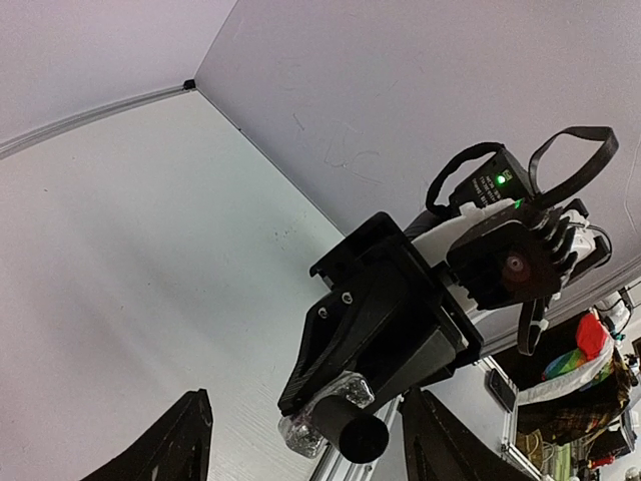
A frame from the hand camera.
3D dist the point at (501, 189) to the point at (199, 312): 43.4 centimeters.
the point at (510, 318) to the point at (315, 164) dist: 61.2 centimeters.
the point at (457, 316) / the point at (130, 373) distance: 39.7 centimeters.
